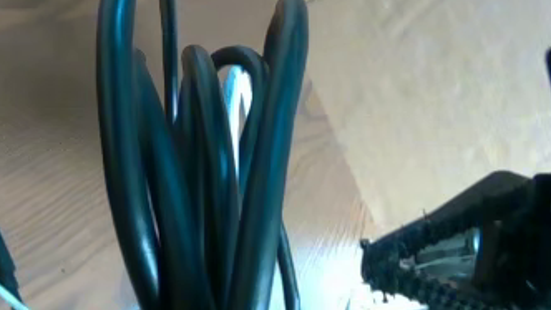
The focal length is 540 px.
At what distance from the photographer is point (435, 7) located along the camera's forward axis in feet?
2.639

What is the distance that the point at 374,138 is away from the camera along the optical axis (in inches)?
35.37

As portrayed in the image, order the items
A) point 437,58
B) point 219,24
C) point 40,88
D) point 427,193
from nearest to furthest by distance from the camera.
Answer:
point 40,88
point 219,24
point 437,58
point 427,193

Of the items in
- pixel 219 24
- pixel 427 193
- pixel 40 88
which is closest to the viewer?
pixel 40 88

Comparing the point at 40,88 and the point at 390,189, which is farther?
the point at 390,189

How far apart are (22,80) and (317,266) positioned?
0.456 metres

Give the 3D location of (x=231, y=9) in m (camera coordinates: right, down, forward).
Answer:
(-0.060, -0.192, 0.706)

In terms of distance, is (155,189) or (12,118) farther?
(12,118)

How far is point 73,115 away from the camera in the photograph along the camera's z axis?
15.32 inches

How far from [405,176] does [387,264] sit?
0.704 metres

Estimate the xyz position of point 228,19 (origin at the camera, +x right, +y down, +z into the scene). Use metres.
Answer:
(-0.062, -0.174, 0.687)

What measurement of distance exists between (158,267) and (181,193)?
1.1 cm

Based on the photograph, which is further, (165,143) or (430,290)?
(430,290)

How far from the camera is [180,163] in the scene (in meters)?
0.083

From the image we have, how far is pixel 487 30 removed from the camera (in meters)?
0.798

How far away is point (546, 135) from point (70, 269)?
28.05 inches

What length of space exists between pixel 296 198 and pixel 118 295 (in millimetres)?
357

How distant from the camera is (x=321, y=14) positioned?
0.852m

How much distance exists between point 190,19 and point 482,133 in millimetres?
487

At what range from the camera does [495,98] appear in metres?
0.827

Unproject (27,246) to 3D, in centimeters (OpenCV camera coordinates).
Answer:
(-15.5, 5.7, 31.9)

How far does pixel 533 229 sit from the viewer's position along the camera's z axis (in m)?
0.234

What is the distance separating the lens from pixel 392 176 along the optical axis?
0.913m
